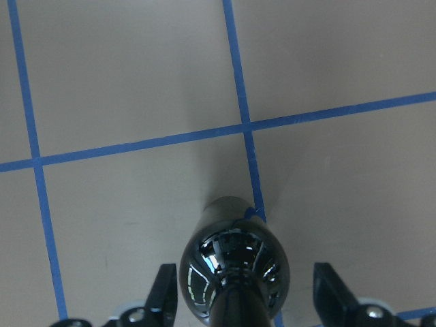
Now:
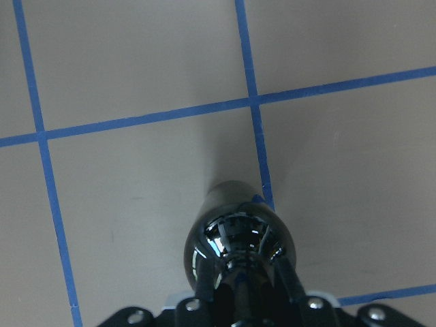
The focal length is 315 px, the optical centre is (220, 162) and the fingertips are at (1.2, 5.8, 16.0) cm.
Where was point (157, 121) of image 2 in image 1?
[152, 147]
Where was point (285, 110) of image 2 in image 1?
[277, 136]
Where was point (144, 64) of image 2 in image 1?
[139, 92]
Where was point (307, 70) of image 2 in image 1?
[297, 98]
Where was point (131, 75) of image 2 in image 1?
[126, 103]
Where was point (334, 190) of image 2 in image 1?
[327, 213]
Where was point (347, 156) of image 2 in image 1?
[338, 180]
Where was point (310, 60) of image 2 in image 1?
[301, 88]
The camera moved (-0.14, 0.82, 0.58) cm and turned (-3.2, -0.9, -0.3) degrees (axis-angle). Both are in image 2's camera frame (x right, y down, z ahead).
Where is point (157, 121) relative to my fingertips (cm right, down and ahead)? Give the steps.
Same point in image 1: (152, 147)
Lens distortion: small
Without the rotation = (152, 147) rotated by (3.2, 0.9, 0.3) degrees = (157, 129)
Shift in y = 129 − 121 = 8 px, too small to triangulate
Depth by eye ≈ 34.8 cm
Right of the camera = (x − centre x) × depth / focal length = (157 − 220) × 34.8 / 315 = -7.0 cm
Down from the camera = (y − centre y) × depth / focal length = (121 − 162) × 34.8 / 315 = -4.5 cm
From the fingertips = (right, down, depth) − fingertips = (-7.0, -4.5, 34.8) − (1.2, 5.8, 16.0) = (-8.2, -10.3, 18.8) cm
Between the fingers? no
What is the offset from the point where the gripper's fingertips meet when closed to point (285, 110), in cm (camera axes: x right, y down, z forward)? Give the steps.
Same point in image 1: (277, 136)
Lens distortion: small
Without the rotation = (277, 136) rotated by (3.2, 0.9, 0.3) degrees = (283, 118)
Shift in y = 118 − 110 = 8 px, too small to triangulate
Depth by eye ≈ 34.4 cm
Right of the camera = (x − centre x) × depth / focal length = (285 − 220) × 34.4 / 315 = 7.1 cm
Down from the camera = (y − centre y) × depth / focal length = (110 − 162) × 34.4 / 315 = -5.7 cm
From the fingertips = (right, down, depth) − fingertips = (7.1, -5.7, 34.4) − (1.2, 5.8, 16.0) = (5.9, -11.5, 18.4) cm
Between the fingers? no
